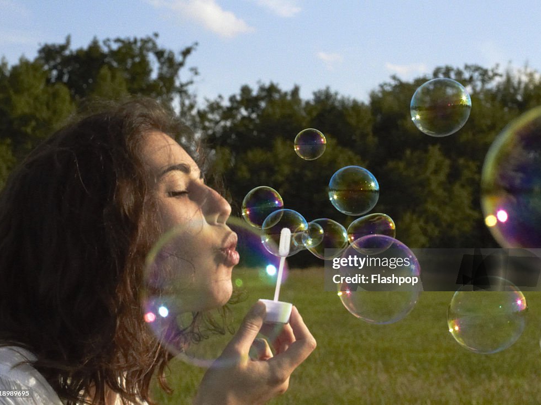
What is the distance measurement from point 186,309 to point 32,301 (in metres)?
0.42

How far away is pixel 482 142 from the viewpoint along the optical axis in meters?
21.6

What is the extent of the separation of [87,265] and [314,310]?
746 centimetres

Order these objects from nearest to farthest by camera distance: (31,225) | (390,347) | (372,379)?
1. (31,225)
2. (372,379)
3. (390,347)

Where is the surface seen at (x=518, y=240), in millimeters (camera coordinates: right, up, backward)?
(2695, -418, -7486)

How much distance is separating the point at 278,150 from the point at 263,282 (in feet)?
33.3

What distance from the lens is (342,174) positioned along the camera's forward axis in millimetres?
5013

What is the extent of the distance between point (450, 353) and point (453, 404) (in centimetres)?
171

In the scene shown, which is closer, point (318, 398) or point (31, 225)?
point (31, 225)

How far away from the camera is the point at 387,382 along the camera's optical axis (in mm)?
4630

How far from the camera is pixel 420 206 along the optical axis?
796 inches

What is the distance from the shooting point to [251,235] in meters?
7.75

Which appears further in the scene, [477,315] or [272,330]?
[477,315]

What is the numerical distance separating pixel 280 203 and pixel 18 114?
19.0 metres

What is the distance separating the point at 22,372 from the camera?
1.41 m

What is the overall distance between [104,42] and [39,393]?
28.7 meters

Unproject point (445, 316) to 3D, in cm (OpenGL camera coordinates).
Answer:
(209, -136, -822)

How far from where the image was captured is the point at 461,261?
1985 centimetres

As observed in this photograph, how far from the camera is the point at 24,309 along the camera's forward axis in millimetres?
1586

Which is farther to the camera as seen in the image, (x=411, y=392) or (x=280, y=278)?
(x=411, y=392)

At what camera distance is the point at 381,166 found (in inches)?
841

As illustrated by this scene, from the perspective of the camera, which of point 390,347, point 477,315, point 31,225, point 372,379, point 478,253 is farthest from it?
point 478,253

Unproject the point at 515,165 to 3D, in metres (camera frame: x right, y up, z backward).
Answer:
(3.05, 0.46, -8.58)
